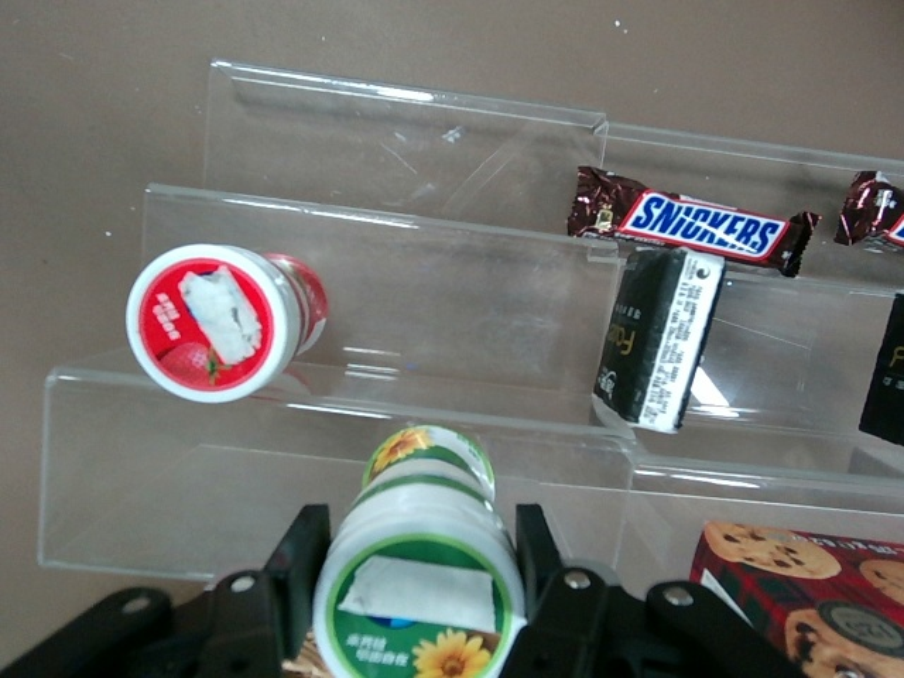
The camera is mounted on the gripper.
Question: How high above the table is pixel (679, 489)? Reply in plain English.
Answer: Measured up from the table, pixel (679, 489) is at 13.4 centimeters.

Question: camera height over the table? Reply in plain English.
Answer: The camera is 35.6 centimeters above the table.

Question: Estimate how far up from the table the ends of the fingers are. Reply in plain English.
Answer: The tool tip's height over the table is 20.8 centimeters.

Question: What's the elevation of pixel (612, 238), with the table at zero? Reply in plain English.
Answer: Relative to the table, the height of pixel (612, 238) is 4.3 centimeters.

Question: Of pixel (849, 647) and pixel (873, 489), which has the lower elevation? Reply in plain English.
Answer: The one that's lower is pixel (873, 489).

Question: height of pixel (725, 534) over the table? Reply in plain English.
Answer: Measured up from the table, pixel (725, 534) is at 15.8 centimeters.

